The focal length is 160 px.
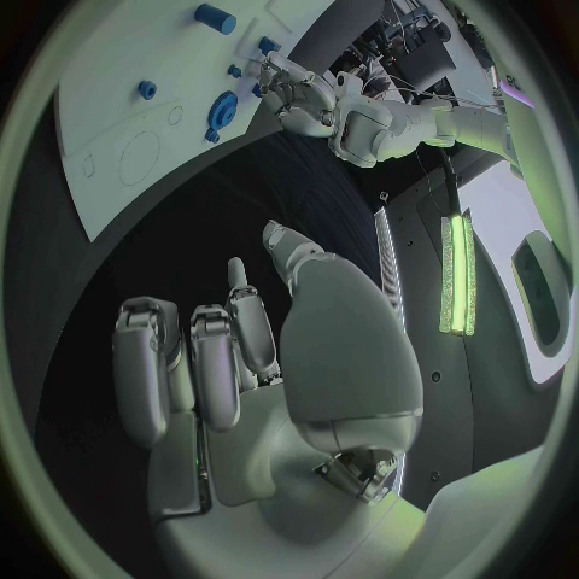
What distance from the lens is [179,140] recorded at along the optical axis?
0.170 meters

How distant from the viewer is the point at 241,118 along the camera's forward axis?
27.8cm

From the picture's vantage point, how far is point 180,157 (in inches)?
7.82

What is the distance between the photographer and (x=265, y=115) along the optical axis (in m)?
0.385

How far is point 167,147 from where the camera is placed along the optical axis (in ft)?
0.515

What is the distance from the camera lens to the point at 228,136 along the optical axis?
292 millimetres

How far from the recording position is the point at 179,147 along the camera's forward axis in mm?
181

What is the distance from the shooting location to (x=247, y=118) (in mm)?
298

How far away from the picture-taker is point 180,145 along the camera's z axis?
179 millimetres
